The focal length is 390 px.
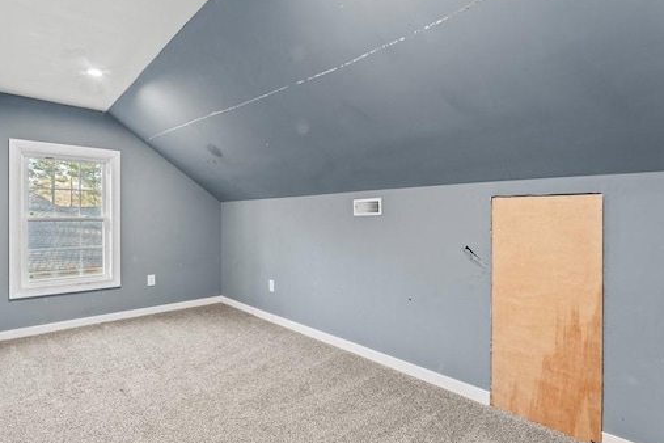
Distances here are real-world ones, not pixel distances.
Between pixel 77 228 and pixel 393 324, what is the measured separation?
3220mm

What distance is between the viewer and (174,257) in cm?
434

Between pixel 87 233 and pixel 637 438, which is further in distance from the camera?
pixel 87 233

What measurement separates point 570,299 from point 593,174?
0.62 meters

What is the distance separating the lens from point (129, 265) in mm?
4008

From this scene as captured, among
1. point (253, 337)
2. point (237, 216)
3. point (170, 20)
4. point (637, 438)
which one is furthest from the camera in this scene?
point (237, 216)

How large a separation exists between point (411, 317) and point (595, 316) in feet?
3.50

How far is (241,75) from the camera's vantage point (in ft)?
7.77

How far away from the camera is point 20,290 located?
11.0 feet

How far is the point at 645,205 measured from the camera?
1.78m

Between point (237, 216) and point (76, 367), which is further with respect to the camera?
point (237, 216)

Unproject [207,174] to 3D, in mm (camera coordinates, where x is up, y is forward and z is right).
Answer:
(497, 4099, -1343)

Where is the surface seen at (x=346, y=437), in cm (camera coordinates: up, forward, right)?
(-107, 191, 7)

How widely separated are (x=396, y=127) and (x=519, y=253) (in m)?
0.96

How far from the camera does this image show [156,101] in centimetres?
318

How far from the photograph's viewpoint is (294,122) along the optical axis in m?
2.57

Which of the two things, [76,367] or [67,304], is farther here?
[67,304]

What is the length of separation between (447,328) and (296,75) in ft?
5.84

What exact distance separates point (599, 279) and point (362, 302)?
1.57m

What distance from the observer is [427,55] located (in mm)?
1705

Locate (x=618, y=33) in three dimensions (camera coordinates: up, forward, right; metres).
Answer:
(0.60, 1.31, 0.92)

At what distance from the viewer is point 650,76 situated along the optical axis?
141 centimetres

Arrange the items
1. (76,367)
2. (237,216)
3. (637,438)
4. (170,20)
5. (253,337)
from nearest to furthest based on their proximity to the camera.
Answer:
(637,438)
(170,20)
(76,367)
(253,337)
(237,216)
